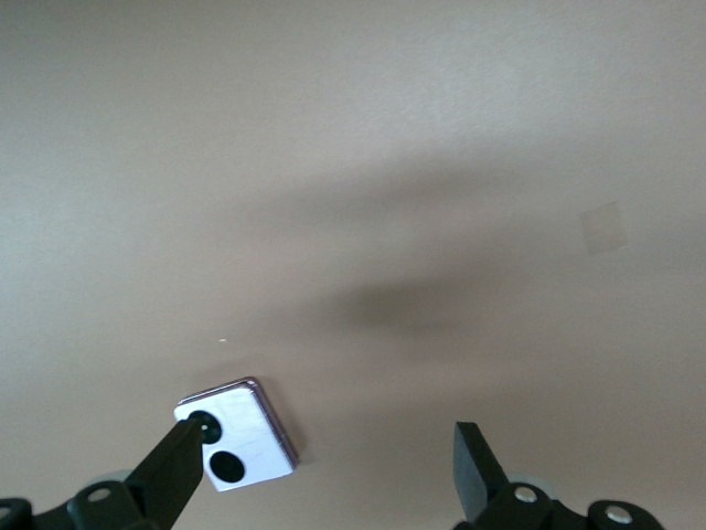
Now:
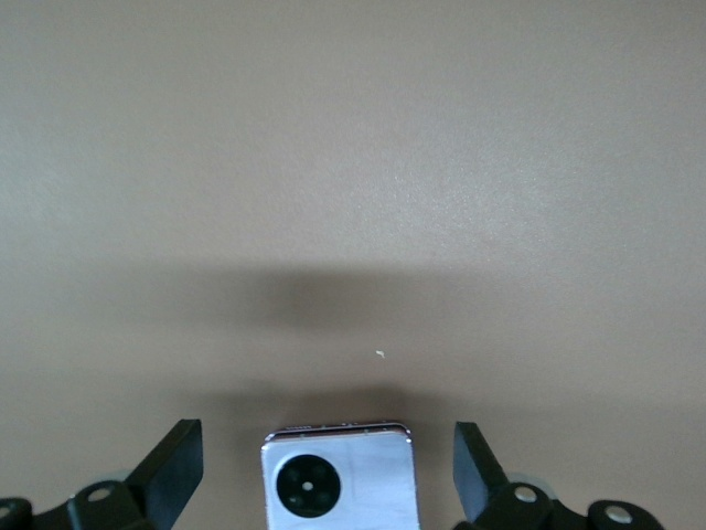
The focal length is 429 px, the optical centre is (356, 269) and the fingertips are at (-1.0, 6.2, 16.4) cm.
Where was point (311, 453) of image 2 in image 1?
[200, 408]
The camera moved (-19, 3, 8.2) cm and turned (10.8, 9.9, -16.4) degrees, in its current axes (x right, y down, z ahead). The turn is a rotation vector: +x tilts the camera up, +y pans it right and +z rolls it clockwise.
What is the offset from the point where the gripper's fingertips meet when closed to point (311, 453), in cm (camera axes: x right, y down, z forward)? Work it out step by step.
In image 1: (200, 408)
Lens distortion: small
With the camera's turn undone = (200, 408) rotated by (-10.8, -9.9, 16.4) degrees = (41, 450)
Disparity in x = 41 - 311 = -270 px
Pixels from centre = 41 - 356 = -315 px
Depth = (focal length * move right - pixels from centre * move ahead) / disparity = (429 * (-19) - (-315) * 8.2) / (-270) = (-8151 - (-2583)) / (-270) = -5568 / (-270) = 20.6 cm
Right of the camera = (x - centre x) * depth / focal length = (311 - 356) * 20.6 / 429 = -2.2 cm
Down from the camera = (y - centre y) * depth / focal length = (453 - 269) * 20.6 / 429 = 8.8 cm
Offset = (right, down, depth) - fingertips = (-2.2, 8.8, 20.6) - (-1.0, 6.2, 16.4) = (-1.2, 2.6, 4.2) cm
Is that point where the fingertips would close? no
